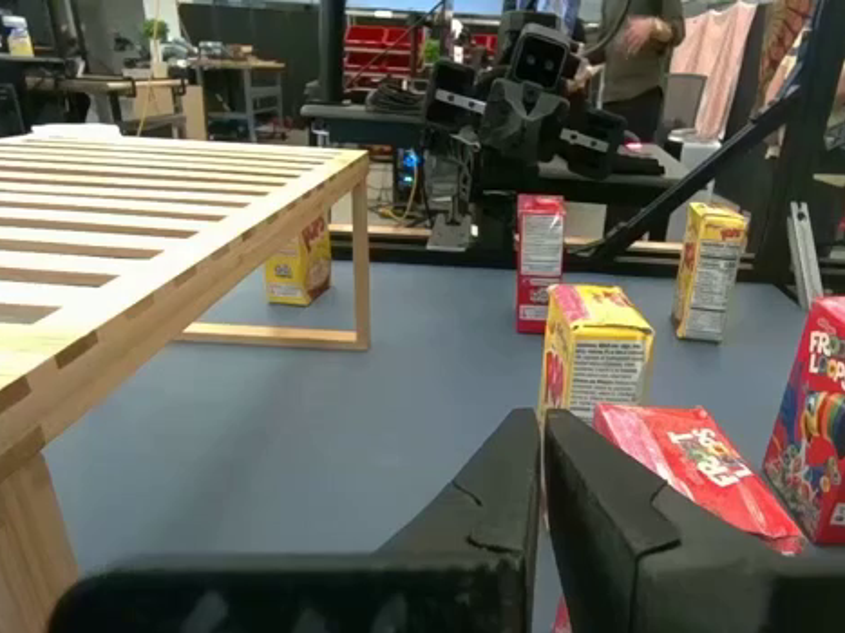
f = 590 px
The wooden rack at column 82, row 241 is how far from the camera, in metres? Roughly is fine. The wooden rack at column 82, row 241 has a depth from the camera of 0.21 m.
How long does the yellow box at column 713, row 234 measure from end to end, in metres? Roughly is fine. The overall length of the yellow box at column 713, row 234 works out to 0.13 m.
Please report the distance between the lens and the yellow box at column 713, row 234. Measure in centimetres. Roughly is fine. Measured from the camera, the yellow box at column 713, row 234 is 53 cm away.
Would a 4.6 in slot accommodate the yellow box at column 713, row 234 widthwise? yep
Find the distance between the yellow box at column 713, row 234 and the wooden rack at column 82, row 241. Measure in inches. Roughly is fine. Taking depth into account, the yellow box at column 713, row 234 and the wooden rack at column 82, row 241 are 19 in apart.
